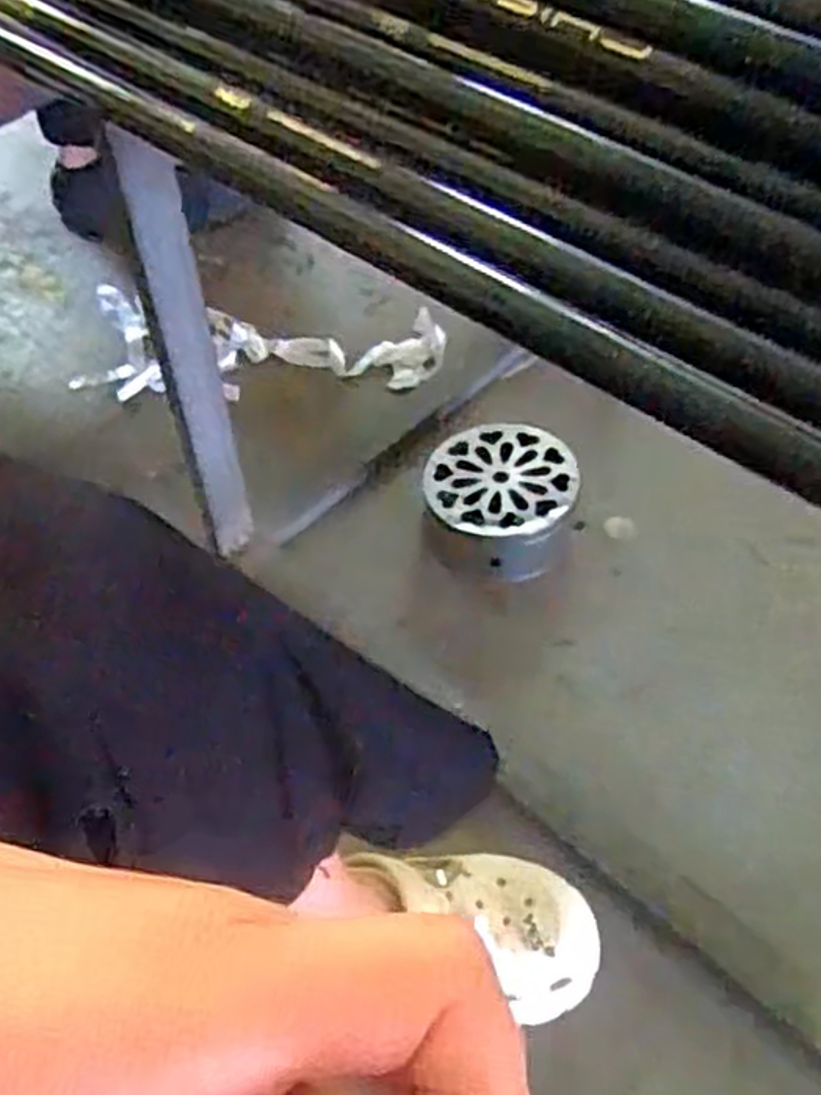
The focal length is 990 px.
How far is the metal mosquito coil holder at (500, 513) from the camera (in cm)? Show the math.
Opposite edges: (420, 490), (581, 490)
Real size: about 14.6 cm
Apparent size = 581 - 420 = 161 px
Depth = focal length * real size / apparent size = 990 * 14.6 / 161 = 89.8 cm
